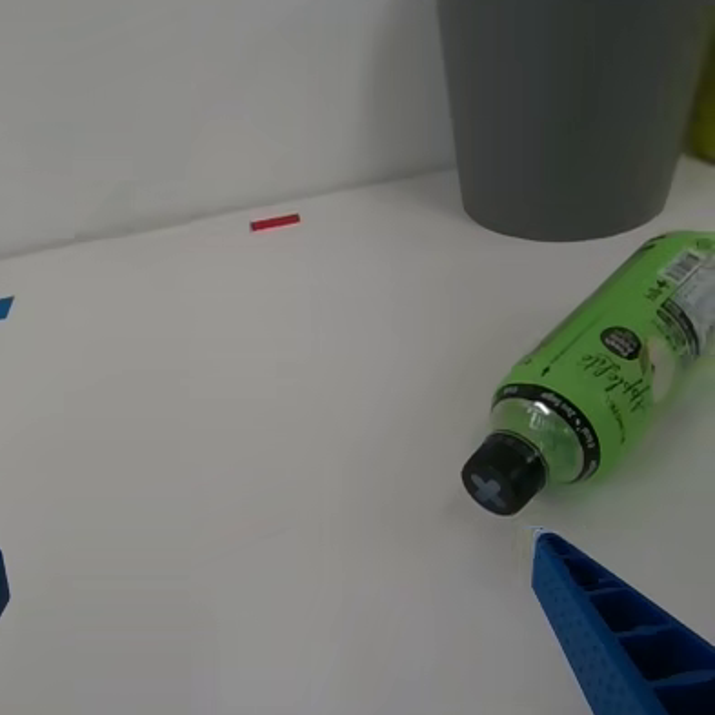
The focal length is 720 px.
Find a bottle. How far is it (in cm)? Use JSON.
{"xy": [592, 388], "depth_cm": 31.1}
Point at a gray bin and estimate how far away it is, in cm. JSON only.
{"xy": [577, 33], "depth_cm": 43.3}
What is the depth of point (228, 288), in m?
0.563
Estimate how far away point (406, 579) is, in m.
0.314
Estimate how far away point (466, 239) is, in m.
0.558
